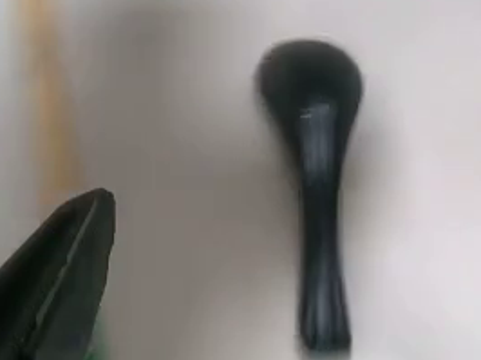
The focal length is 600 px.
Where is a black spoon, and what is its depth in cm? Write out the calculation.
Pixel: (322, 245)
Edges: (309, 40), (309, 353)
Apparent size = 353 - 40 = 313 px
Actual size ≈ 13.8 cm
Distance = focal length × actual size / apparent size = 600 × 13.8 / 313 = 26.5 cm
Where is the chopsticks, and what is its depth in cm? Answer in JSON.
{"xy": [44, 82], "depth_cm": 27.0}
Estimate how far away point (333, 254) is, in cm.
25.7
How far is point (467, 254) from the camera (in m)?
0.27
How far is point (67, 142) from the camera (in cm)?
26.7
